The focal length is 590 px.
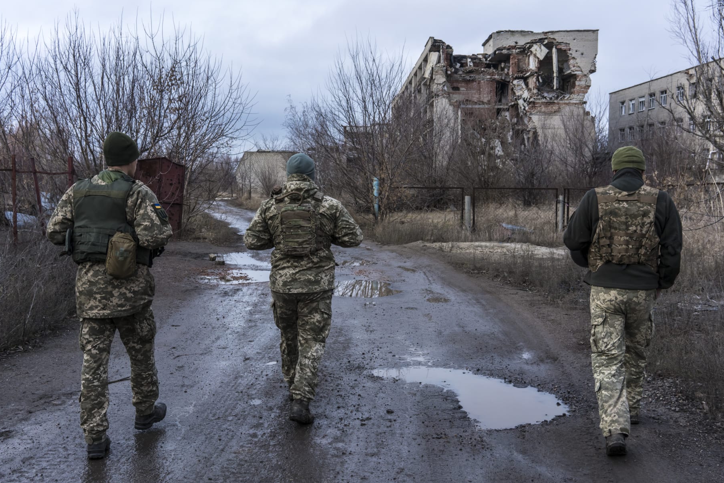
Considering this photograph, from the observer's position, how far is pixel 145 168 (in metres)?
15.0

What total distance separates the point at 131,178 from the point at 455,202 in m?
20.7

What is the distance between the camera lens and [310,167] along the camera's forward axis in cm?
414

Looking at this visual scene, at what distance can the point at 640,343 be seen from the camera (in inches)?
145

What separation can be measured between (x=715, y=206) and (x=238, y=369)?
11802 millimetres

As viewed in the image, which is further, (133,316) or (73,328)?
(73,328)

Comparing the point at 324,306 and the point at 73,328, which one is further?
the point at 73,328

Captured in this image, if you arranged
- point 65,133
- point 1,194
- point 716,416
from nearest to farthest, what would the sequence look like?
1. point 716,416
2. point 1,194
3. point 65,133

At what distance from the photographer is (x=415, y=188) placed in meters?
21.3

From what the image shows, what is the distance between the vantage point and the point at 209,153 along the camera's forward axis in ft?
55.8

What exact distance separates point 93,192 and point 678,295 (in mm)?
6997

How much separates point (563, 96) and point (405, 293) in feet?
108

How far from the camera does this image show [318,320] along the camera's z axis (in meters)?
4.08

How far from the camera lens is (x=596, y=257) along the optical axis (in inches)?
145

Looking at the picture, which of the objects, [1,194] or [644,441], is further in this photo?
[1,194]

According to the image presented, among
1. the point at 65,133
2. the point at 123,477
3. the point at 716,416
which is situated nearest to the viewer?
the point at 123,477

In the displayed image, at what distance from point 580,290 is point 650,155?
24060 millimetres

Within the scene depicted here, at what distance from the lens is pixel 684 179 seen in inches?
545

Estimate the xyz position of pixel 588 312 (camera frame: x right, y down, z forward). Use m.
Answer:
(2.87, 0.90, 7.39)

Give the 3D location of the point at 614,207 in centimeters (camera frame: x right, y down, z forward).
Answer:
(155, -21, 359)

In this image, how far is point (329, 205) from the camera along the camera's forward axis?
4.15 m

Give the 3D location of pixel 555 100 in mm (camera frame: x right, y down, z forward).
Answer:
(12395, -9034, 37468)

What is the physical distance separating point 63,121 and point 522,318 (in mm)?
12055
